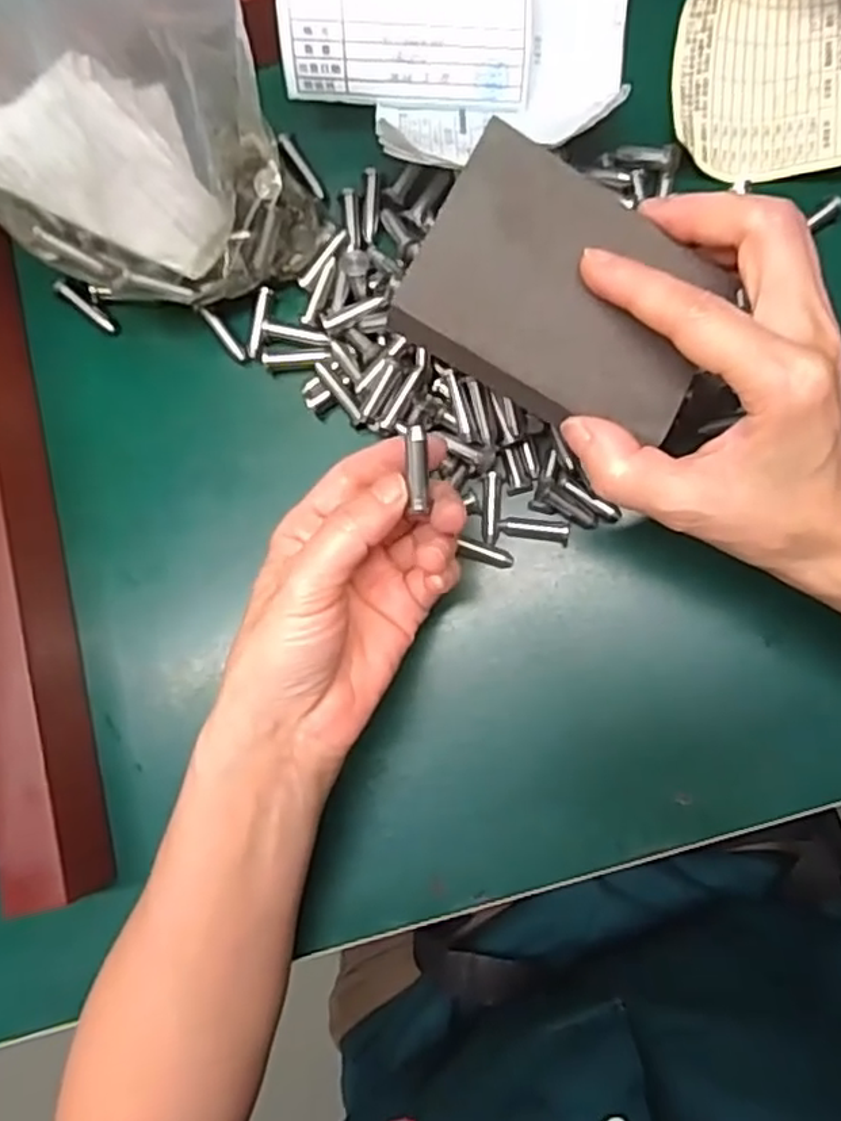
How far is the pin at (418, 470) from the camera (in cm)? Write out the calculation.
Opposite edges: (414, 425), (419, 516)
True span ≈ 3.2 cm
Apparent span = √((419 − 414)² + (516 − 425)²) = 91 px
Focal length ≈ 780 px
Distance = focal length × true span / apparent span = 780 × 3.2 / 91 = 27.4 cm
